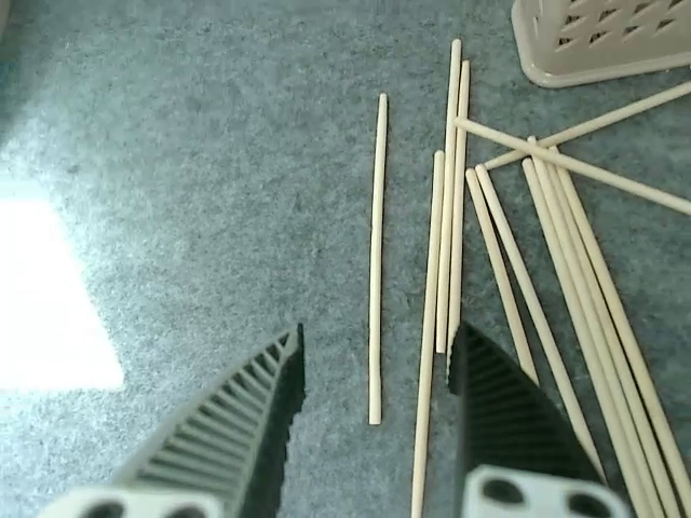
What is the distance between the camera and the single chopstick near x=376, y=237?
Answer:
It's 27.0 cm away.
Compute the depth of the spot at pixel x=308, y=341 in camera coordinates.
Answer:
That's 26.5 cm.
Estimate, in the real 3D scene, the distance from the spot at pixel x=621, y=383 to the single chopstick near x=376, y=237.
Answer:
About 13.7 cm.
